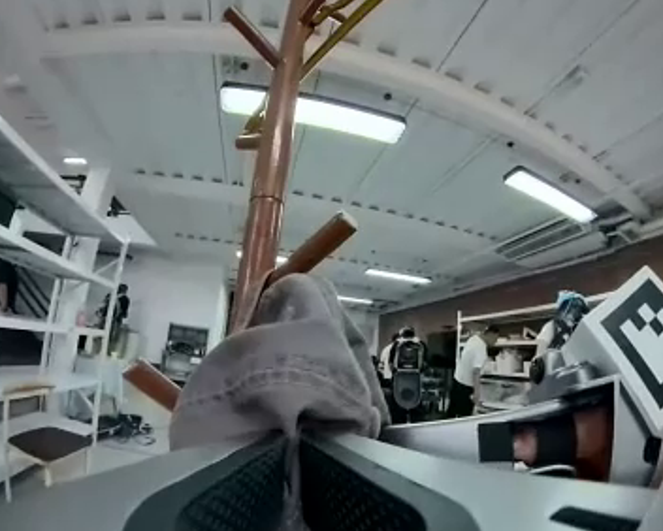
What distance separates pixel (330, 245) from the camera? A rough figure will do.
0.18 meters
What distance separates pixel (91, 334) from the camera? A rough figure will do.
1.76 meters
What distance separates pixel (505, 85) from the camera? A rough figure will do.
1.72 meters
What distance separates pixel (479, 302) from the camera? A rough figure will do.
4.67 meters
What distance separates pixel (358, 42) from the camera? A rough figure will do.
1.56 meters
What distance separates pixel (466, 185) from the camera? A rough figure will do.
2.90 meters
